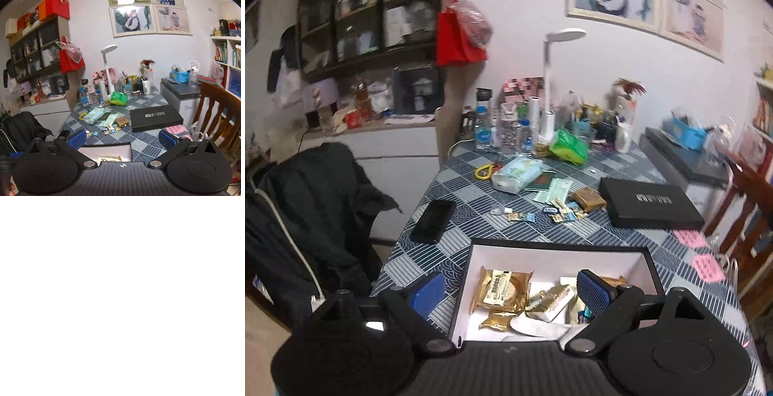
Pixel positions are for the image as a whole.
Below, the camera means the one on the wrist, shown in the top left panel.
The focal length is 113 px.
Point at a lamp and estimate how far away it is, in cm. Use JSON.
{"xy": [109, 48], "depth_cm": 88.2}
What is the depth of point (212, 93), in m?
0.60
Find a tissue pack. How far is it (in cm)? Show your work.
Location: (93, 115)
Edge pixels: (85, 123), (103, 107)
Apparent size = √((103 - 85)² + (123 - 107)²) = 24 px
Real size ≈ 17.4 cm
Depth = focal length × real size / apparent size = 113 × 17.4 / 24 = 81.9 cm
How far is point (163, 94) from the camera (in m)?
1.32
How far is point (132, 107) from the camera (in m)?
0.92
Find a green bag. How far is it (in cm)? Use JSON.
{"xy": [118, 98], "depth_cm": 92.7}
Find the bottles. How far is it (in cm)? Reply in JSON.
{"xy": [90, 98], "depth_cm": 101.5}
